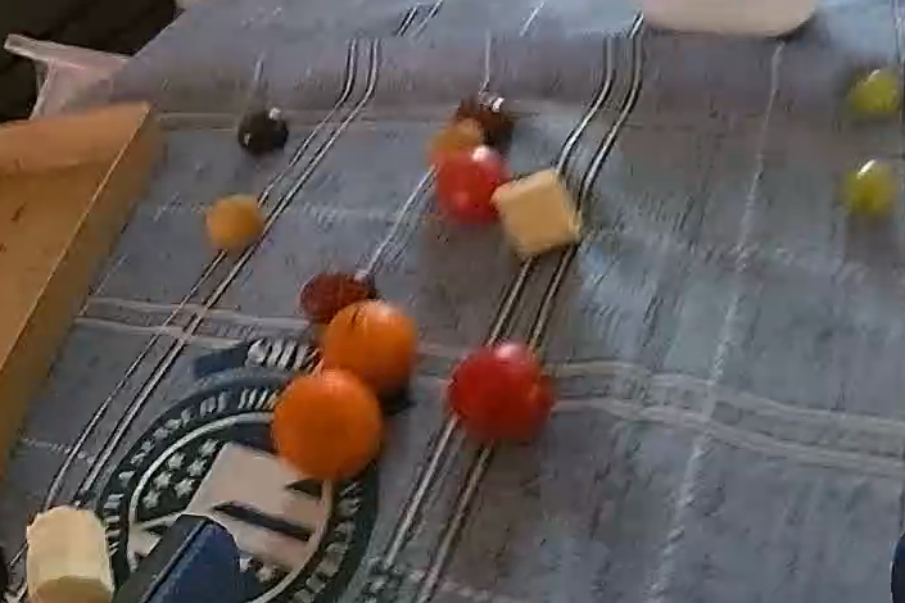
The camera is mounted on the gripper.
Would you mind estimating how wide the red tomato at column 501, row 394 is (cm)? 3.1 cm
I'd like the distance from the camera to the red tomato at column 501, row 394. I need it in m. 0.245 m
